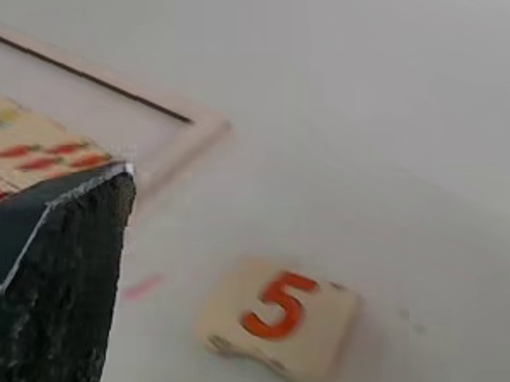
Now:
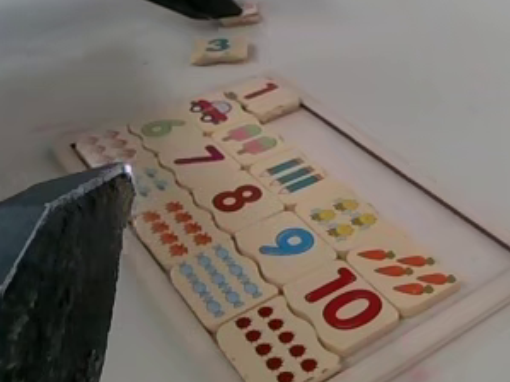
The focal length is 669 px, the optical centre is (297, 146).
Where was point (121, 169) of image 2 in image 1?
on the gripper
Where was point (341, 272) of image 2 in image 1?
out of view
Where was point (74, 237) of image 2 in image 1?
on the gripper
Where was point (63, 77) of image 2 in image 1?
out of view
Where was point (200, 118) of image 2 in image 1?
out of view
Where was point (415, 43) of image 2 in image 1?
out of view
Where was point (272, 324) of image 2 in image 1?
out of view
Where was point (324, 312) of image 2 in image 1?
out of view
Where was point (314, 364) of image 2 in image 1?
out of view
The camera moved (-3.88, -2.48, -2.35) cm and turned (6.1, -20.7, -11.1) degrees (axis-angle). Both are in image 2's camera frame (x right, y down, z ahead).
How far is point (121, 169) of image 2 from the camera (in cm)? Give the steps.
Same point in image 1: it moves with the camera, so can't triangulate
Estimated depth ~ 9.7 cm
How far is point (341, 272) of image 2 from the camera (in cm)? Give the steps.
Same point in image 1: out of view, so can't triangulate
Estimated depth ~ 23.9 cm
